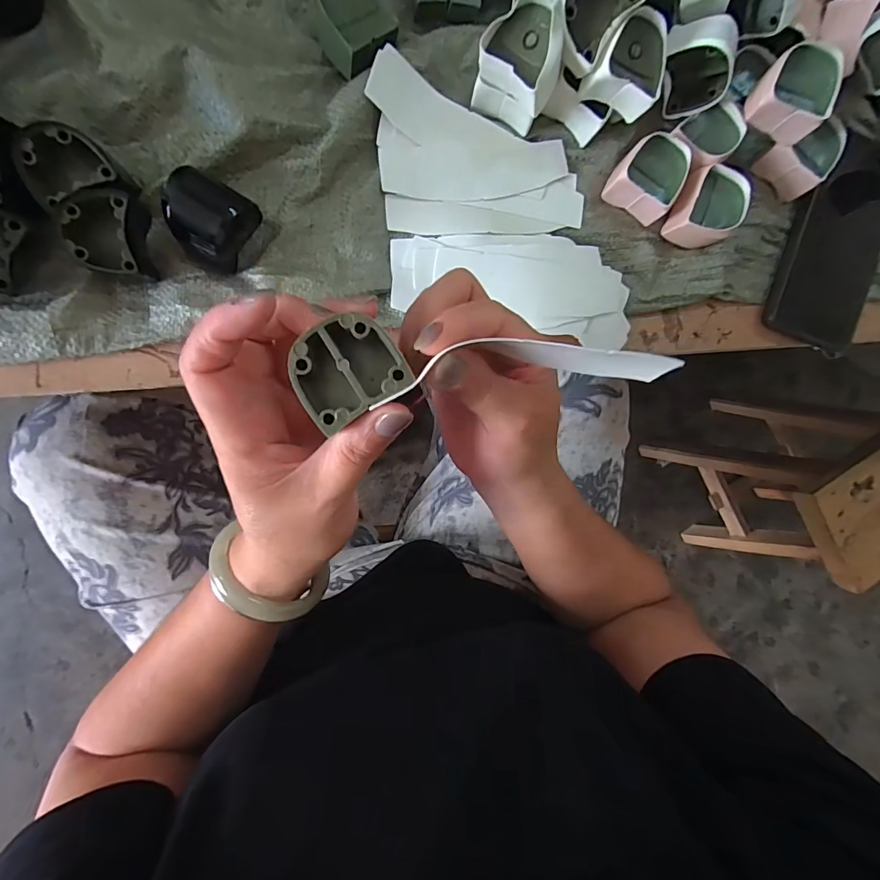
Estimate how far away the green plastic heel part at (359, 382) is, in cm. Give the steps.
Endpoints: (297, 398), (394, 343)
Real size ≈ 4.7 cm
Size in pixels = √((394 - 297)² + (398 - 343)²) = 112 px
Focal length ≈ 420 px
Depth = focal length · real size / size in pixels = 420 · 4.7 / 112 = 17.6 cm
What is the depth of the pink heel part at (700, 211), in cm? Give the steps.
Endpoints: (729, 167), (684, 249)
Real size ≈ 6.9 cm
Size in pixels = √((729 - 684)² + (249 - 167)²) = 94 px
Depth = focal length · real size / size in pixels = 420 · 6.9 / 94 = 30.8 cm
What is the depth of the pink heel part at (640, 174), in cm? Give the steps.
Endpoints: (678, 138), (630, 215)
Real size ≈ 6.6 cm
Size in pixels = √((678 - 630)² + (215 - 138)²) = 91 px
Depth = focal length · real size / size in pixels = 420 · 6.6 / 91 = 30.5 cm
